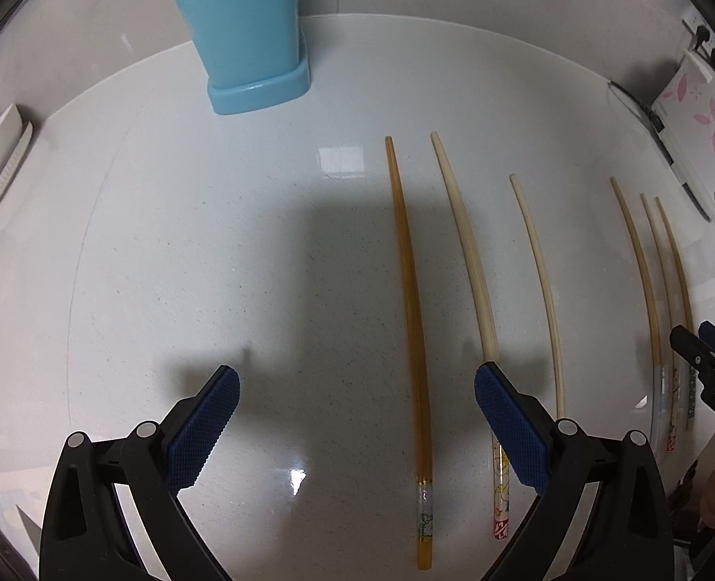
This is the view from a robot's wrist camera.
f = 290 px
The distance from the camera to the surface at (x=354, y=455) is 11.5 cm.
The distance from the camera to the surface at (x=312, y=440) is 11.6 cm.
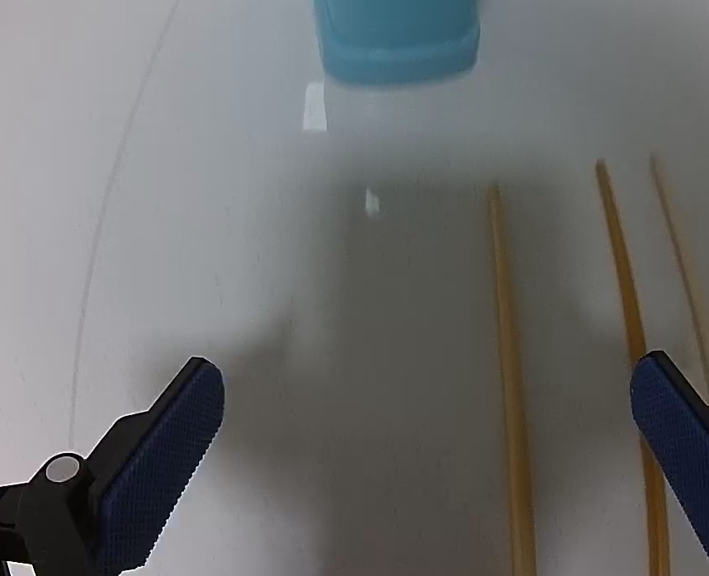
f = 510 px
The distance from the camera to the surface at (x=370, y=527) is 16.1 cm.
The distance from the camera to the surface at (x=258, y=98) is 22.5 cm.
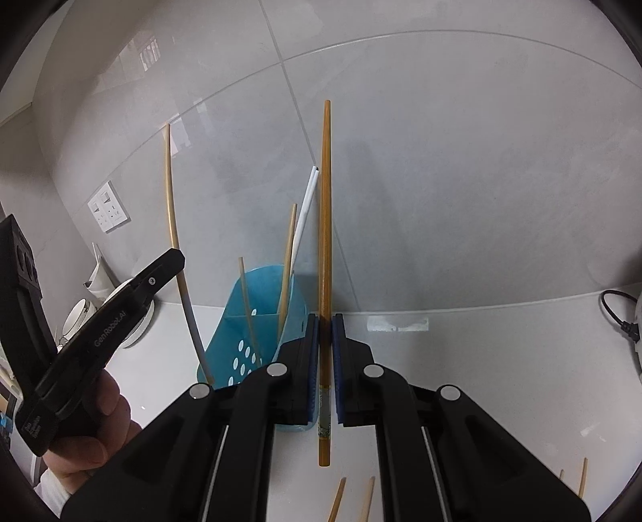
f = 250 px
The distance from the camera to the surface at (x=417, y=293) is 31.4 cm.
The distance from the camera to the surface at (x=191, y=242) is 35.5 cm.
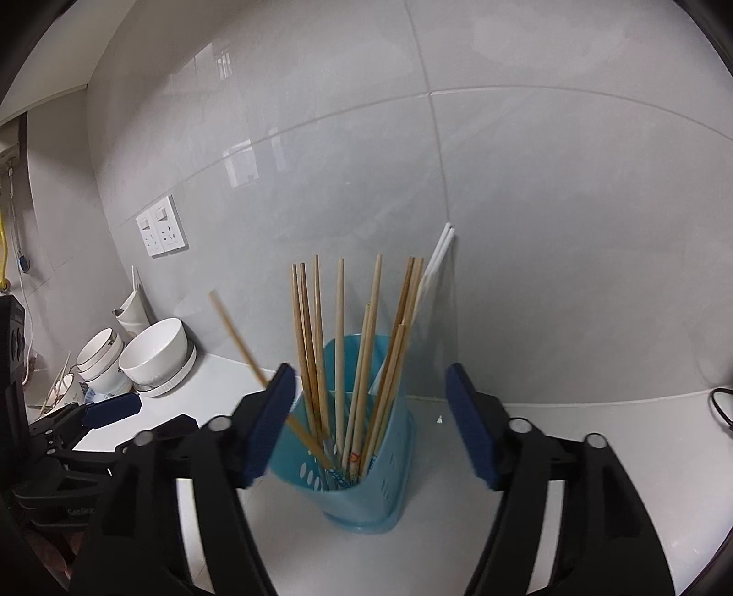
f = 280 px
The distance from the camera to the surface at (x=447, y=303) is 26.8 cm.
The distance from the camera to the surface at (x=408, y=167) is 21.3 cm.
